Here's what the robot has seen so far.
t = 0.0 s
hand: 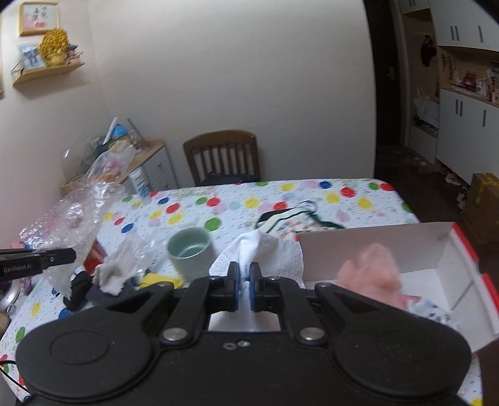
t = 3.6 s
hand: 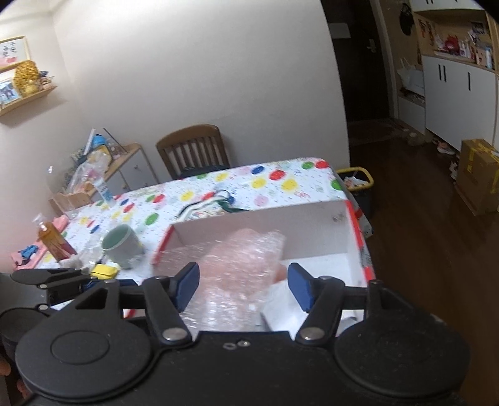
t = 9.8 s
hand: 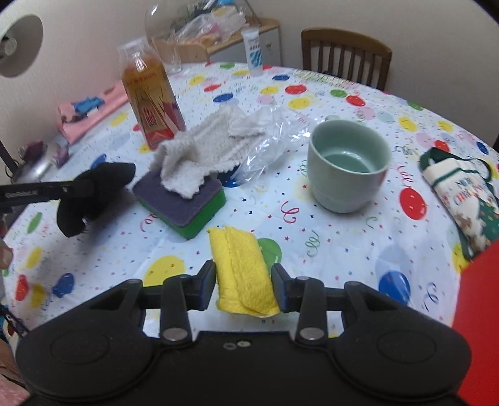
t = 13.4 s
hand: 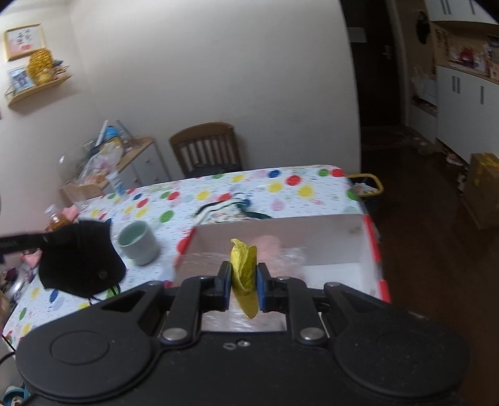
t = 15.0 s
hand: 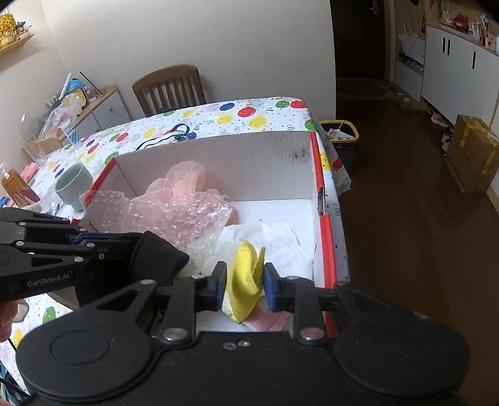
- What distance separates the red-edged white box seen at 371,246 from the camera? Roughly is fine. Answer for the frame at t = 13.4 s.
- Roughly 27 cm.
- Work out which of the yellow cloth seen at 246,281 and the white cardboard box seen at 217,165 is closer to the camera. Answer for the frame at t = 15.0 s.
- The yellow cloth.
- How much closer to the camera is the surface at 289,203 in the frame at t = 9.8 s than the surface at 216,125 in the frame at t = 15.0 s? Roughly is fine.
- 24 cm.
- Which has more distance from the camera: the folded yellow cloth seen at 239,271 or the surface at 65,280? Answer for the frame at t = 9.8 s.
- The surface at 65,280.
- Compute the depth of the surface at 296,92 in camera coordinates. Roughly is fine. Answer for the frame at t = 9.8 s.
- Roughly 43 cm.
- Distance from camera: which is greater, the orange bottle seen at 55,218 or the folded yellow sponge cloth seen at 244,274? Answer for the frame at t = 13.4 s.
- The orange bottle.
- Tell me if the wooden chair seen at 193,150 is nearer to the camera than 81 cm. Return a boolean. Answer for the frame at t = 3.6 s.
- False
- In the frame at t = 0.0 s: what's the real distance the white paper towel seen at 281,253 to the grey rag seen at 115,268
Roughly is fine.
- Roughly 42 cm.
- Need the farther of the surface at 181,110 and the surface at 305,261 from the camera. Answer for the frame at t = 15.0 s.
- The surface at 181,110.
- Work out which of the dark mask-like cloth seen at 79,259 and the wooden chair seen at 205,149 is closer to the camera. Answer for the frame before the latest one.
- The dark mask-like cloth.
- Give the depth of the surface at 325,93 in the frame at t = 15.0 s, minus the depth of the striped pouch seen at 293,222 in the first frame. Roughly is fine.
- 70 cm.
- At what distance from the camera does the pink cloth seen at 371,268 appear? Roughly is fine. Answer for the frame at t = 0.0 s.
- Roughly 28 cm.
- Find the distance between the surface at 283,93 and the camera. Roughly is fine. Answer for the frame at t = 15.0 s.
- Roughly 119 cm.
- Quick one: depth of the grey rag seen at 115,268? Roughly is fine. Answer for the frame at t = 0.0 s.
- Roughly 44 cm.
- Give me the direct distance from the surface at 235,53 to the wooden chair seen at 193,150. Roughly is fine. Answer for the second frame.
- Roughly 65 cm.
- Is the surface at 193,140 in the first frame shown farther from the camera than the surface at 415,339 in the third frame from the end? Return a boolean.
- True
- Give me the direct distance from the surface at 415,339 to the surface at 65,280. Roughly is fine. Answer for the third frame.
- Roughly 36 cm.
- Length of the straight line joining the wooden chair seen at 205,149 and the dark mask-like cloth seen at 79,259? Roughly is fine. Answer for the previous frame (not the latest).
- Roughly 128 cm.
